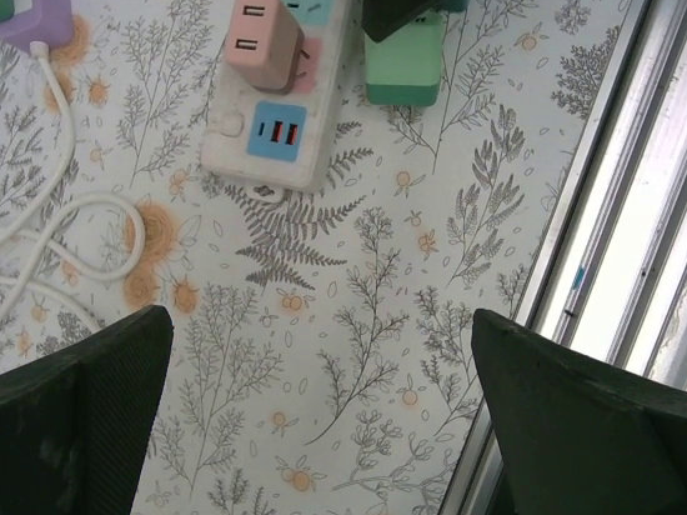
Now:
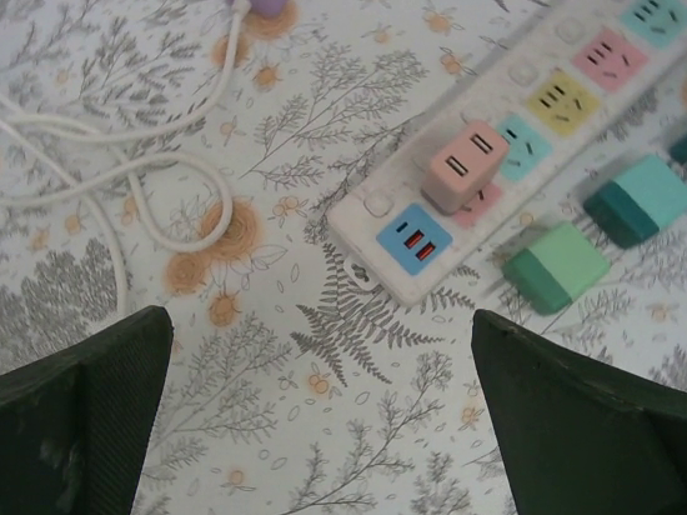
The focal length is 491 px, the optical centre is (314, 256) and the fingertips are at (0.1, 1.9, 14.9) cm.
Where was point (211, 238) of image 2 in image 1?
[138, 248]
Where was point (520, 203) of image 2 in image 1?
[341, 37]
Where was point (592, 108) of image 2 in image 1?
out of view
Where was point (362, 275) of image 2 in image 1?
[267, 192]
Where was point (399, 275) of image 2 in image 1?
[283, 169]
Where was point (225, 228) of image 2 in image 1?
[143, 233]
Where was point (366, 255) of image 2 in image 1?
[248, 172]
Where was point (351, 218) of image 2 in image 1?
[218, 151]
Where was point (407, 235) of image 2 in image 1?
[270, 132]
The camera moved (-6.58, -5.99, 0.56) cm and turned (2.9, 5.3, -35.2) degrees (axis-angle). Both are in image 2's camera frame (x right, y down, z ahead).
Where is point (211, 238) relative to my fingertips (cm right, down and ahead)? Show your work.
In image 1: (138, 248)
Lens distortion: small
Corrected for the turn = (138, 248) rotated by (-2.9, -5.3, 35.2) degrees = (120, 155)
Shift in x = 120 - 211 = -91 px
Pixels from centre = 120 - 314 = -194 px
Depth = (focal length × move right - pixels from centre × move ahead) / shift = (491 × (-6.58) - (-194) × 0.56) / (-91) = (-3230.78 - (-108.64)) / (-91) = -3122.14 / (-91) = 34.3 cm
Right of the camera = (x - centre x) × depth / focal length = (211 - 314) × 34.3 / 491 = -7.2 cm
Down from the camera = (y - centre y) × depth / focal length = (238 - 256) × 34.3 / 491 = -1.3 cm
Offset = (right, down, depth) - fingertips = (-7.2, -1.3, 34.3) - (0.1, 1.9, 14.9) = (-7.3, -3.2, 19.4) cm
Is that point where the fingertips would close? no
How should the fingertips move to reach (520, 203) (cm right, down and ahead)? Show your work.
In image 1: (341, 37)
Lens distortion: small
Corrected for the turn = (341, 37) rotated by (-2.9, -5.3, 35.2) degrees = (409, 107)
Shift in x = 409 - 520 = -111 px
Pixels from centre = 409 - 314 = 95 px
Depth = (focal length × move right - pixels from centre × move ahead) / shift = (491 × (-6.58) - 95 × 0.56) / (-111) = (-3230.78 - 53.2) / (-111) = -3283.98 / (-111) = 29.6 cm
Right of the camera = (x - centre x) × depth / focal length = (520 - 314) × 29.6 / 491 = 12.4 cm
Down from the camera = (y - centre y) × depth / focal length = (203 - 256) × 29.6 / 491 = -3.2 cm
Offset = (right, down, depth) - fingertips = (12.4, -3.2, 29.6) - (0.1, 1.9, 14.9) = (12.3, -5.1, 14.7) cm
Is that point where the fingertips would close? no
